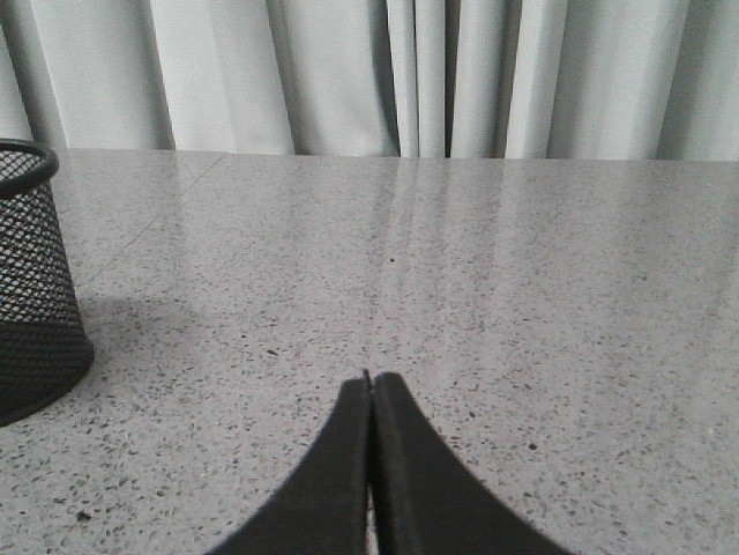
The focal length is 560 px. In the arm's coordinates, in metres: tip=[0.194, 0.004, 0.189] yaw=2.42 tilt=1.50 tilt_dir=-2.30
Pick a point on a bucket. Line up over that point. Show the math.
Bucket: pixel (31, 276)
Spot straight below the gripper: below the picture
Offset right in the picture ~ -0.134 m
Offset up in the picture ~ 0.113 m
Picture right, in the arm's axes = (cos(yaw), sin(yaw)) = (cos(2.42), sin(2.42)) = (-0.751, 0.661)
Picture up, in the arm's axes = (-sin(yaw), cos(yaw)) = (-0.661, -0.751)
Move = offset right * picture right + offset up * picture up = -0.134 * (-0.751, 0.661) + 0.113 * (-0.661, -0.751) = (0.026, -0.173) m
New position = tip + move = (0.194, 0.004) + (0.026, -0.173) = (0.220, -0.169) m
Length of the move = sqrt(0.026**2 + (-0.173)**2) = 0.175 m
Lined up to begin with (within 0.02 m)? 0.175 >= 0.02, so no
